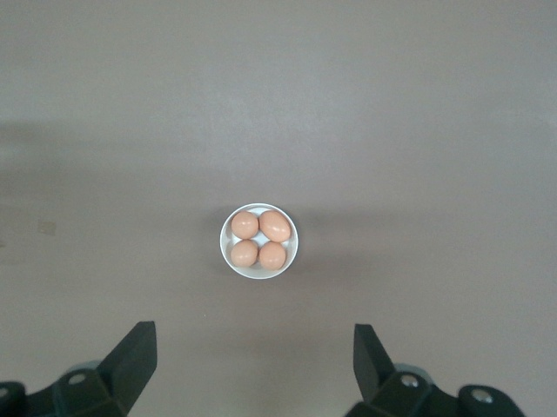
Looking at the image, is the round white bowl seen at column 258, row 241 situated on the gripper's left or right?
Left, that's it.
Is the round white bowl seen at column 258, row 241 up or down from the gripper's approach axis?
The gripper should go down.
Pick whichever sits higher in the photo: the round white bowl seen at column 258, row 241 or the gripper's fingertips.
The round white bowl seen at column 258, row 241 is higher in the photo.
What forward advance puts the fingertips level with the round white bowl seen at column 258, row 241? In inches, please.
Roughly 15.1 inches ahead of the tips.
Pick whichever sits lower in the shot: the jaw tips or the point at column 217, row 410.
The point at column 217, row 410 is lower in the shot.
